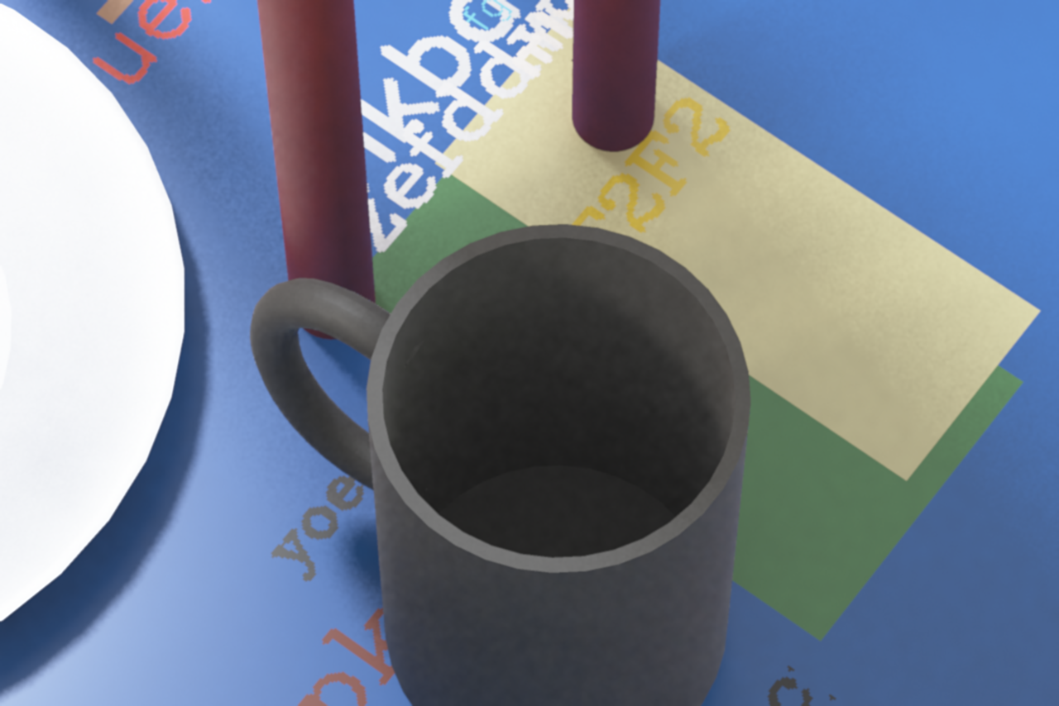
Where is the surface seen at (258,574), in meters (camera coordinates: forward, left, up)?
(0.968, 0.058, -0.048)

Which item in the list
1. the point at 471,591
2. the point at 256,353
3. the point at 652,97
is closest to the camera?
the point at 471,591

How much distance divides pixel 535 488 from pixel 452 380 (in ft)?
0.205

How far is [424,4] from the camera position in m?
1.028

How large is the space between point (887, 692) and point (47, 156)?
8.68 inches

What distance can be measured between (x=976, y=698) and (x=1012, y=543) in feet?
0.121

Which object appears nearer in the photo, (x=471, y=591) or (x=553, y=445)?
(x=471, y=591)

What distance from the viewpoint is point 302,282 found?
894 millimetres

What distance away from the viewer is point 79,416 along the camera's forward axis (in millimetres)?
971

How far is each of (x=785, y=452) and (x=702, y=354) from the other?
9.9 centimetres

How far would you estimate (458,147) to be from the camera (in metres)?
1.013

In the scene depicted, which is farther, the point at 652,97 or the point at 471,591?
the point at 652,97

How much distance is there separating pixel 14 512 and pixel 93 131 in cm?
9.2

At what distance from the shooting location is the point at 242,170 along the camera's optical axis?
1.010m

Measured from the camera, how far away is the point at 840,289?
997 millimetres

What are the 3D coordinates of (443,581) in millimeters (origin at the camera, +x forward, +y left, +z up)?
(869, 17, -44)

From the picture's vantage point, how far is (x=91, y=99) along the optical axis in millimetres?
1000

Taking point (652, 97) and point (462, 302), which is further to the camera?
point (652, 97)

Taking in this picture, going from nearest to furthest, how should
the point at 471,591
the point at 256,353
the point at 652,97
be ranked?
1. the point at 471,591
2. the point at 256,353
3. the point at 652,97

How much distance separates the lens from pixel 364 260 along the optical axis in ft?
3.173

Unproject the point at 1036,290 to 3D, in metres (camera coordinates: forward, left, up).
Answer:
(0.997, -0.112, 0.014)

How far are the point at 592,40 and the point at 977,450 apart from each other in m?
0.123

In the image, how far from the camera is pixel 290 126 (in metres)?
0.905
